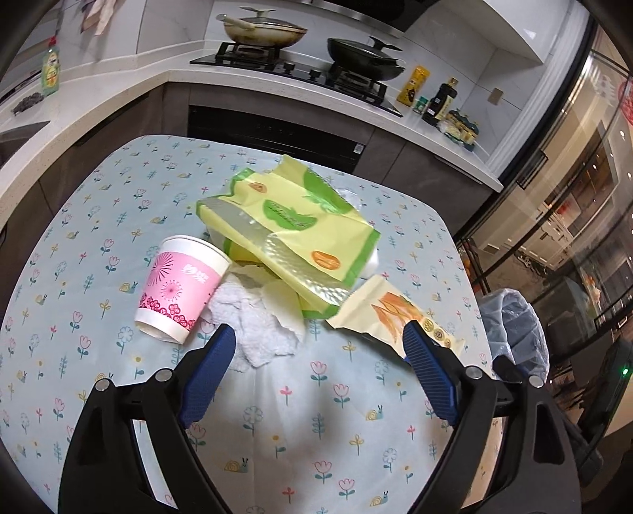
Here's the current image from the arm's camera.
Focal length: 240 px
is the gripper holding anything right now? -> No, the jaws are open and nothing is between the blue pads.
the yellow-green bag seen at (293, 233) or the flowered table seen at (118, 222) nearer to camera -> the yellow-green bag
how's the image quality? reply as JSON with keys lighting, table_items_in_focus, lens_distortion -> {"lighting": "bright", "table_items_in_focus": true, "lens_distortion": true}
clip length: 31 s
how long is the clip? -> The clip is 31 s long.
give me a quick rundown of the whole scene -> It's a kitchen with a cloth-covered table in the foreground, holding a paper cup, a crumpled white cloth and some food packaging. Behind it, a curved white counter has a gas stove with two lidded pans, plus several bottles and jars. A bin with a liner stands to the right of the table, and the open gripper jaws are at the bottom.
